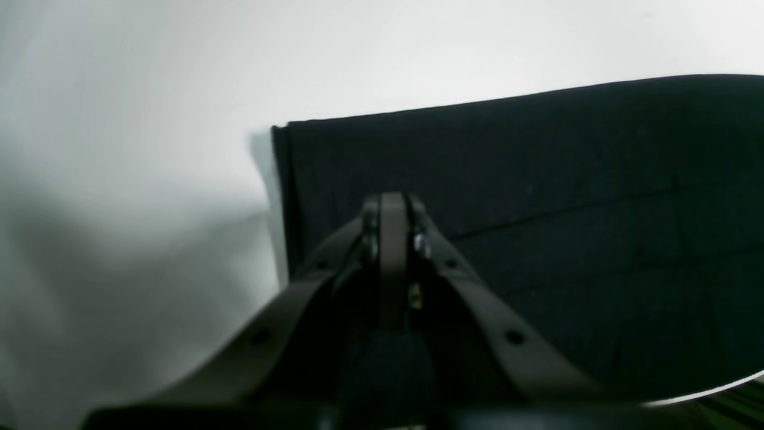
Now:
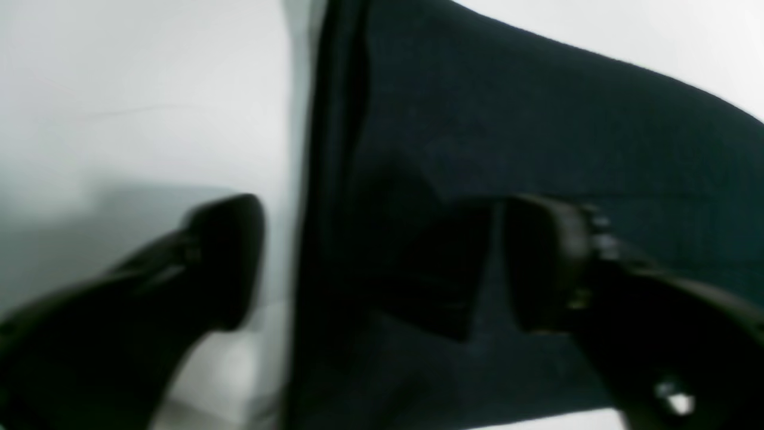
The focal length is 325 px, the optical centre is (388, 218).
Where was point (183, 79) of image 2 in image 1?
[337, 41]
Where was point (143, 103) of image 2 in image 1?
[321, 58]
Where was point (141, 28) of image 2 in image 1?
[314, 21]
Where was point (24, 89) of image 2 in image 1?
[271, 64]
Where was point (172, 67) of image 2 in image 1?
[331, 36]
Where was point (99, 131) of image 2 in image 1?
[304, 76]
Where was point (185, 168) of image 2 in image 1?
[345, 86]
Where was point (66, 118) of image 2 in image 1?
[289, 73]
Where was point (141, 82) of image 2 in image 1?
[318, 48]
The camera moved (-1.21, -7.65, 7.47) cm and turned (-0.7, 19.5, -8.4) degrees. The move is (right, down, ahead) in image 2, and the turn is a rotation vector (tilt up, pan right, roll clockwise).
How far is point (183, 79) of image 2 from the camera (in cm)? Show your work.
In image 1: (337, 41)
Lens distortion: small
With the camera's turn undone = (337, 41) rotated by (0.7, -19.5, 8.4) degrees = (244, 2)
Disparity in y = 2 - 79 = -77 px
Pixels from centre = 2 - 218 = -216 px
Depth = (focal length · move down - pixels from centre · move ahead) / disparity = (325 · (-7.65) - (-216) · 7.47) / (-77) = (-2486.25 - (-1613.52)) / (-77) = -872.73 / (-77) = 11.3 cm
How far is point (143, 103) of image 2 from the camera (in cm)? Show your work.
In image 1: (321, 58)
Lens distortion: small
With the camera's turn undone = (321, 58) rotated by (0.7, -19.5, 8.4) degrees = (221, 14)
Disparity in y = 14 - 103 = -89 px
Pixels from centre = 14 - 218 = -204 px
Depth = (focal length · move down - pixels from centre · move ahead) / disparity = (325 · (-7.65) - (-204) · 7.47) / (-89) = (-2486.25 - (-1523.88)) / (-89) = -962.37 / (-89) = 10.8 cm
